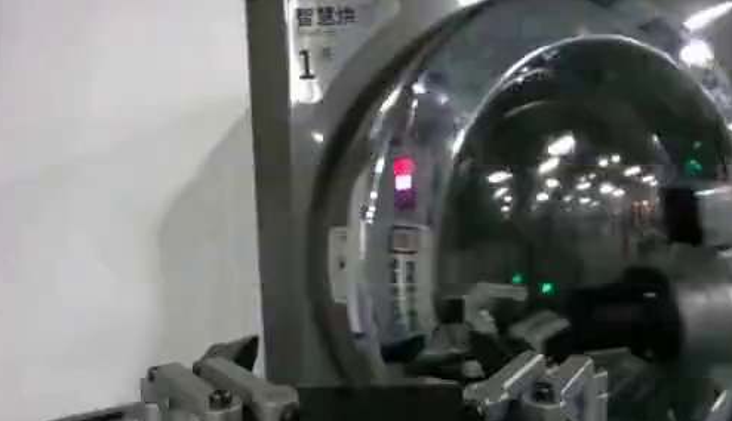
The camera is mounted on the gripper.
[request] How do pixel (107, 209) and pixel (286, 263) compare, which is closer to the camera?
[reply] Pixel (286, 263)
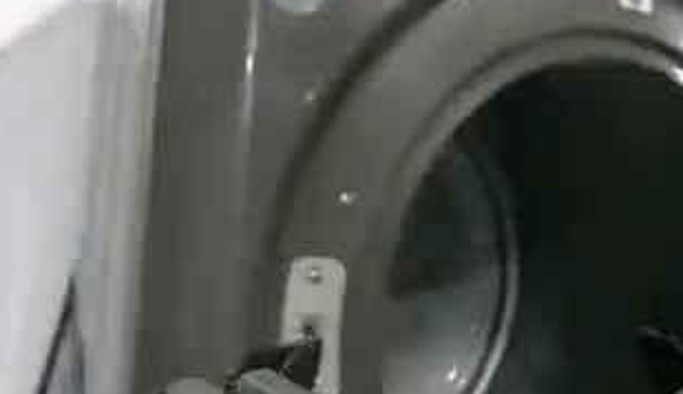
[request] How do pixel (120, 255) and pixel (206, 229) compare, which is closer to the camera?
[reply] Pixel (206, 229)
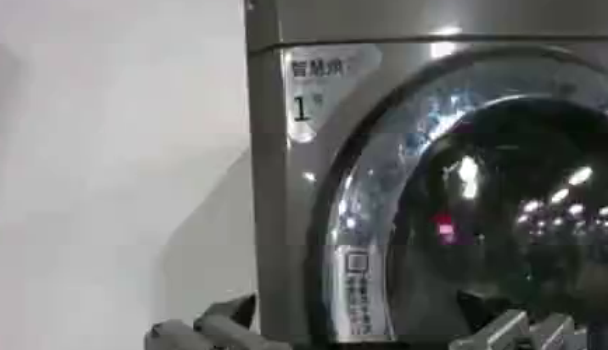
[request] How do pixel (140, 84) and pixel (475, 158) compare, which is closer to the camera?
[reply] Pixel (475, 158)
